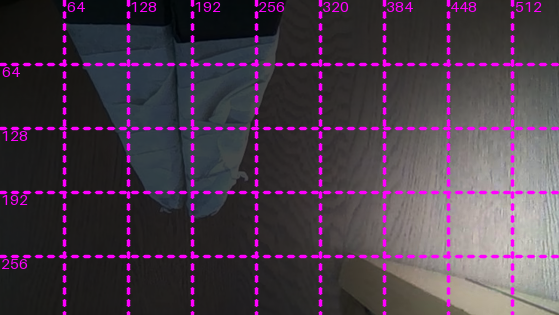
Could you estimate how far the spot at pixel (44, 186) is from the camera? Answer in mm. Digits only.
564
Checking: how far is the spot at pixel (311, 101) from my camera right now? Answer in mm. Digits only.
604
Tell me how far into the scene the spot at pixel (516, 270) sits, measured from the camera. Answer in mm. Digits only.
620
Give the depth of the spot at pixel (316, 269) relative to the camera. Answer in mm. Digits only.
599
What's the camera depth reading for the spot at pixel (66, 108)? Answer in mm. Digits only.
572
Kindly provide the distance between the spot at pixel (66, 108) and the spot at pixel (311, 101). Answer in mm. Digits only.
305
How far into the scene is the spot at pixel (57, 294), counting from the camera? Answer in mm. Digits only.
561
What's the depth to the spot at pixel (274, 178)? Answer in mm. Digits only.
597
